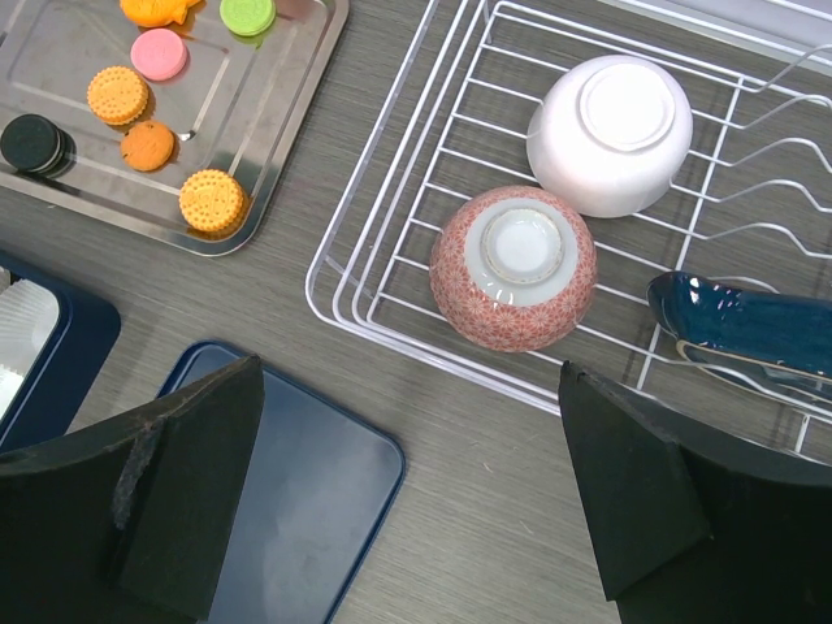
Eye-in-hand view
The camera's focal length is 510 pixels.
Question: Which half of the photo would you search to find the orange cookie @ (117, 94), right or left?
Answer: left

Question: Want the orange cookie farther from the image centre? Push it from which side, left or right?
Answer: right

Question: Where, right or left, would the white bowl @ (611, 130) be in a left-right mirrored copy of the picture?
Answer: left

